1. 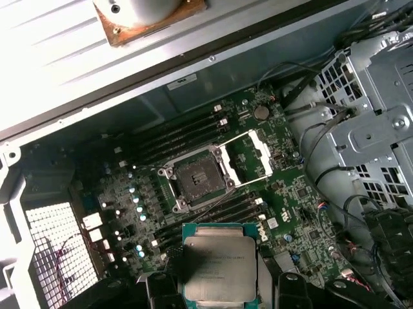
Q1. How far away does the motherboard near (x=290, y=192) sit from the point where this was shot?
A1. Approximately 13.8 inches

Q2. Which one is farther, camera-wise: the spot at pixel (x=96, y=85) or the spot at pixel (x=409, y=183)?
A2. The spot at pixel (x=96, y=85)

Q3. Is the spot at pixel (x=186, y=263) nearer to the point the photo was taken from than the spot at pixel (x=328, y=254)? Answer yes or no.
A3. Yes

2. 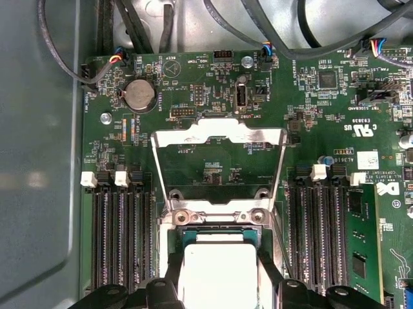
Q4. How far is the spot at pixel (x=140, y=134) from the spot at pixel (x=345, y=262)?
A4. Approximately 5.9 inches

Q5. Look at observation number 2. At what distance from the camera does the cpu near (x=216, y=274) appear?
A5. Approximately 5.9 inches

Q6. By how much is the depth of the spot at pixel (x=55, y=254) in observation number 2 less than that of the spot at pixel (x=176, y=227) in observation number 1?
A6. 8.2 inches

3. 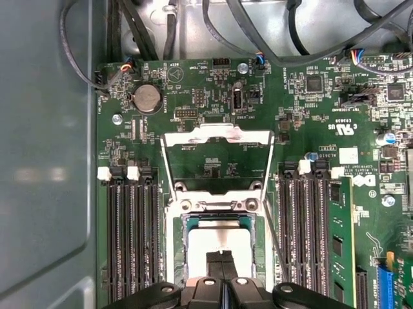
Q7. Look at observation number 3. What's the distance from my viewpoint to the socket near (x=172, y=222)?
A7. Approximately 7.3 inches

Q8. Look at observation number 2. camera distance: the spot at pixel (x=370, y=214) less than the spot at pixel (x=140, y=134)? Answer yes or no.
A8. Yes

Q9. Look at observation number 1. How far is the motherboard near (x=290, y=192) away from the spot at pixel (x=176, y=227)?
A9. Approximately 6.4 inches

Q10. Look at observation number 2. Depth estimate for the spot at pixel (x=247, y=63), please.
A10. Approximately 6.6 inches

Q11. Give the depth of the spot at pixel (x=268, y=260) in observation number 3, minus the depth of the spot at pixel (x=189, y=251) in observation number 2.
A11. 1.2 inches

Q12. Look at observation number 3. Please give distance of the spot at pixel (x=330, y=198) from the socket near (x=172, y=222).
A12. Approximately 4.4 inches

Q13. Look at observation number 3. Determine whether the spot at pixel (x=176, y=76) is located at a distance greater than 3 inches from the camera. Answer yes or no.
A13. Yes

